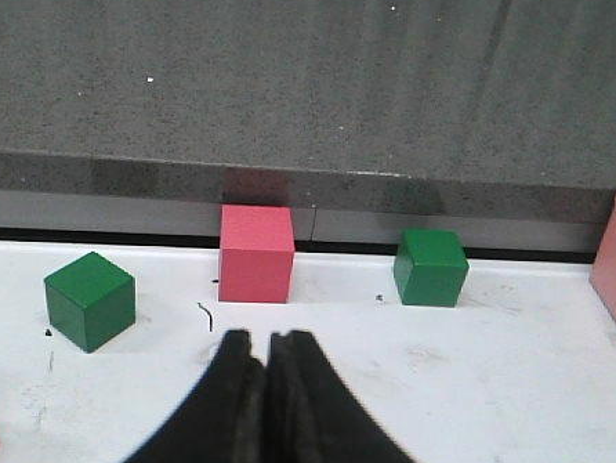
Prompt: Camera-to-pixel (477, 51) range, in inches? Tell me briefly.
Response: By my estimate, pixel (477, 51) is 33.3 inches from the camera.

Prompt: How far is pixel (308, 375) from me, looking through this camera, in inches? Tell me briefly.
Response: The image puts pixel (308, 375) at a depth of 4.0 inches.

Prompt: Let me know the depth of pixel (536, 202). (Unit: inches) Tell me briefly.
Response: Looking through the camera, pixel (536, 202) is about 24.8 inches away.

Prompt: Is pixel (292, 362) nearer to the camera than pixel (435, 270), or the other way round? Answer in a sentence.
Response: Between pixel (435, 270) and pixel (292, 362), the lens is nearest to pixel (292, 362).

Prompt: Depth of pixel (274, 400) from the viewer, in inches? Tell me briefly.
Response: Pixel (274, 400) sits 4.4 inches from the camera.

Prompt: Compute the norm of the vector from pixel (536, 202) to pixel (292, 362). (Unit: inches) Answer in a sentence.
Response: Taking depth into account, pixel (536, 202) and pixel (292, 362) are 22.2 inches apart.

